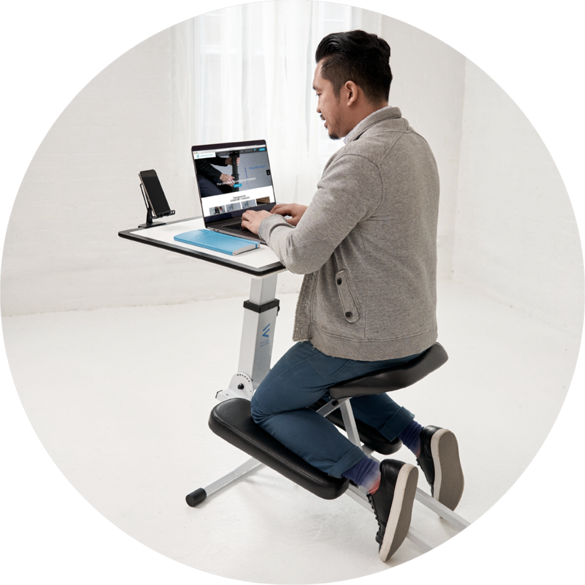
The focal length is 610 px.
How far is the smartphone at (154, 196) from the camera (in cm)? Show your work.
Edge pixels: (146, 170), (165, 216)
Physical size parallel to the image plane ≈ 17.1 cm
Apparent size = √((165 − 146)² + (216 − 170)²) = 50 px
Depth = focal length × physical size ÷ apparent size = 610 × 17.1 ÷ 50 = 208.6 cm
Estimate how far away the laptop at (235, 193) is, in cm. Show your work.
Edge pixels: (262, 139), (262, 243)
Physical size parallel to the image plane ≈ 33.4 cm
Apparent size = 243 − 139 = 104 px
Depth = focal length × physical size ÷ apparent size = 610 × 33.4 ÷ 104 = 195.9 cm
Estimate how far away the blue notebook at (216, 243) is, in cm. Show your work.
Edge pixels: (173, 237), (258, 246)
Physical size parallel to the image plane ≈ 25.1 cm
Apparent size = √((258 − 173)² + (246 − 237)²) = 85 px
Depth = focal length × physical size ÷ apparent size = 610 × 25.1 ÷ 85 = 180.1 cm
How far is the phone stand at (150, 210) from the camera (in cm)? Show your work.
Edge pixels: (141, 183), (141, 226)
Physical size parallel to the image plane ≈ 14.6 cm
Apparent size = 226 − 183 = 43 px
Depth = focal length × physical size ÷ apparent size = 610 × 14.6 ÷ 43 = 207.1 cm
